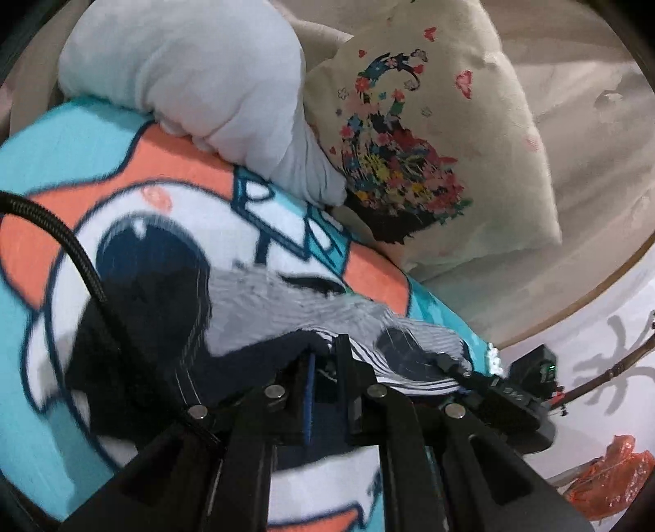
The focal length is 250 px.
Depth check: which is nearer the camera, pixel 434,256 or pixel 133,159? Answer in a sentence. Pixel 133,159 is closest.
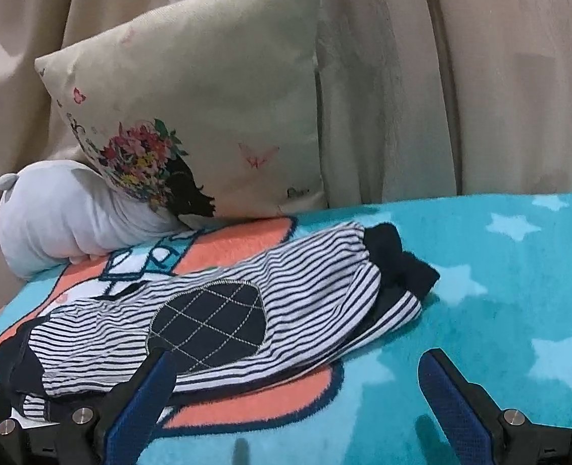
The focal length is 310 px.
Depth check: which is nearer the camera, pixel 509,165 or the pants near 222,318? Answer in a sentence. The pants near 222,318 is closest.
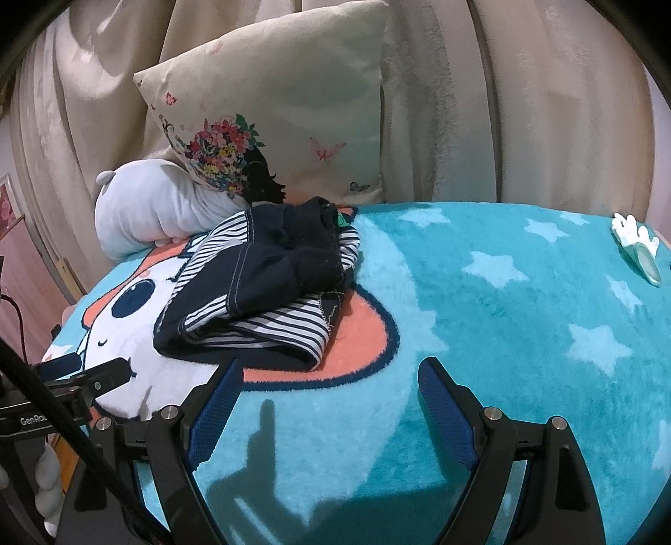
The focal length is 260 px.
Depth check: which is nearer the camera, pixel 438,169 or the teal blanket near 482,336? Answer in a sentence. The teal blanket near 482,336 is closest.
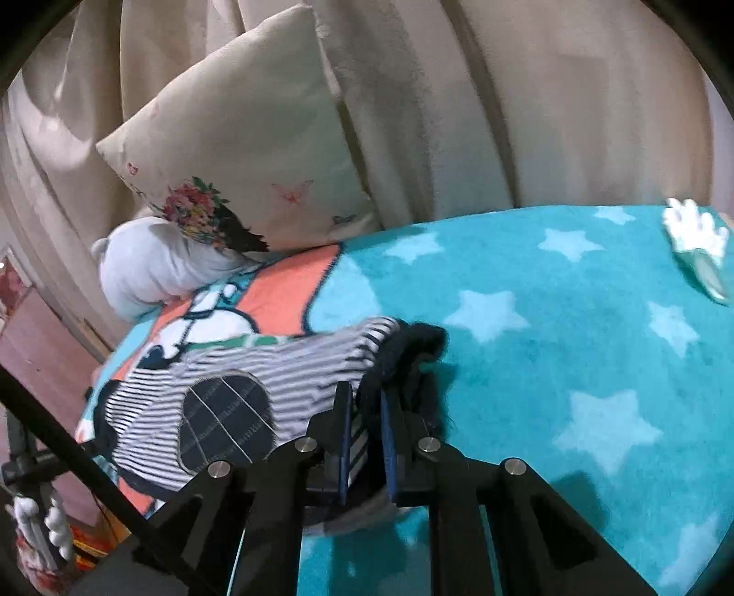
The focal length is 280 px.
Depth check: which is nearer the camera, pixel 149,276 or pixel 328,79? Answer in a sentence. Pixel 328,79 is closest.
